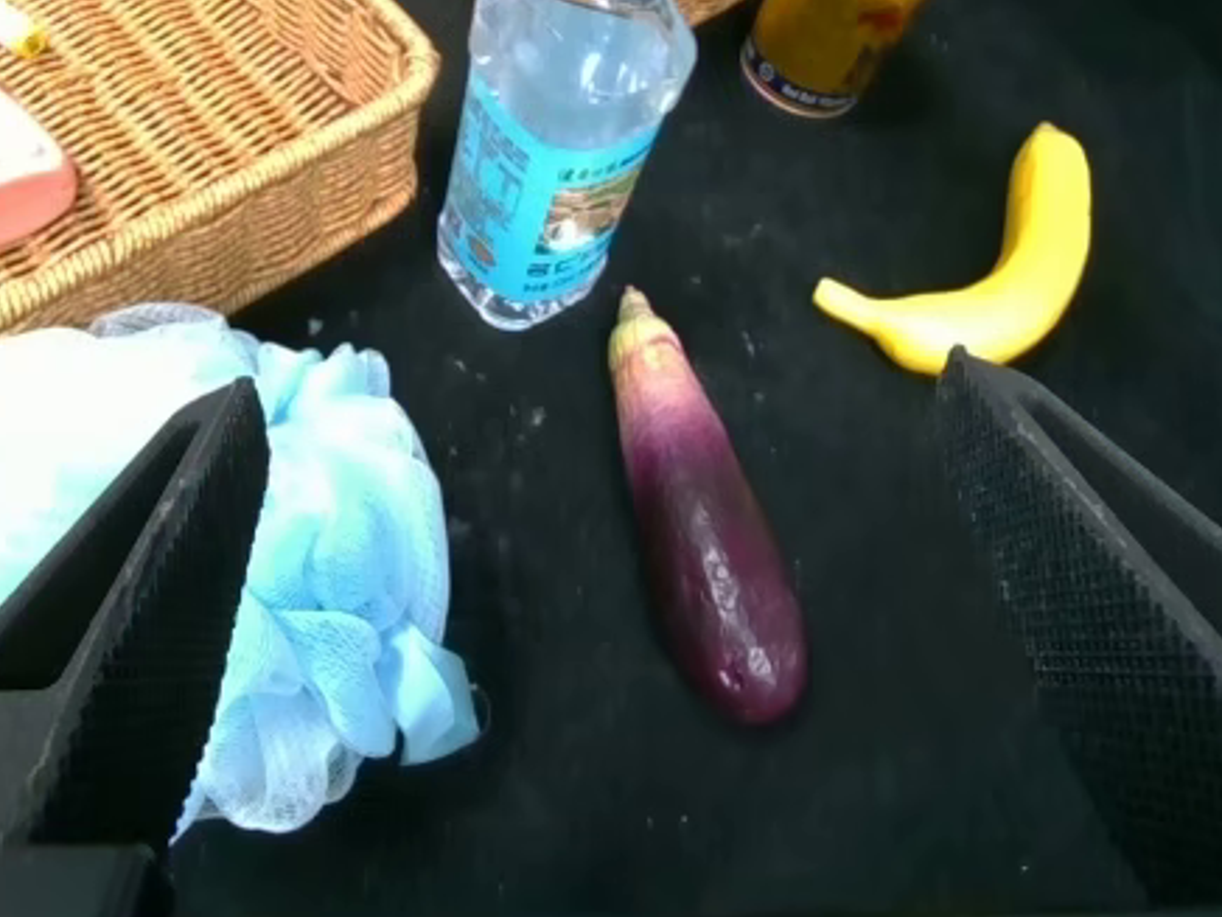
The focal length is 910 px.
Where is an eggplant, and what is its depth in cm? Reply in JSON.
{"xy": [713, 542], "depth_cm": 29.6}
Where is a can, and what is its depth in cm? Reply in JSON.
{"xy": [839, 26], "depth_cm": 40.9}
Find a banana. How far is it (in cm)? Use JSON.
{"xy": [1044, 250], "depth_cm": 39.7}
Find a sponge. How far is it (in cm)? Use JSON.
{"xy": [320, 598], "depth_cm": 21.1}
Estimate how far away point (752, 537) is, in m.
0.298
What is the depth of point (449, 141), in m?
0.397
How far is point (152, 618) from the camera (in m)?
0.093
